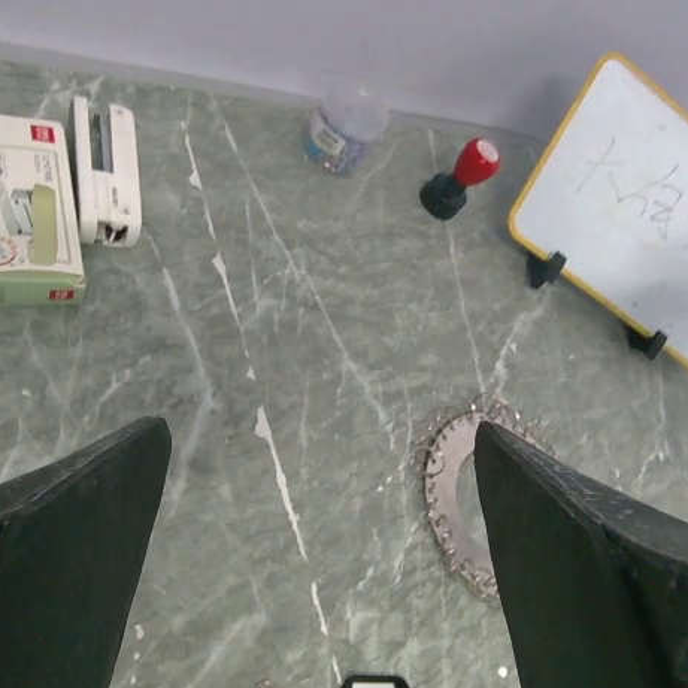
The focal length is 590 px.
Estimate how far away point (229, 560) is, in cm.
33.1
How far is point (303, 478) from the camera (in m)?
0.375
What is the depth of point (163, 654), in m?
0.296
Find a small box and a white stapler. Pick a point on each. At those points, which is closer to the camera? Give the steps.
Small box: at (21, 208), depth: about 31.7 cm
White stapler: at (103, 155), depth: about 37.4 cm
Depths: 31.7 < 37.4
Answer: small box
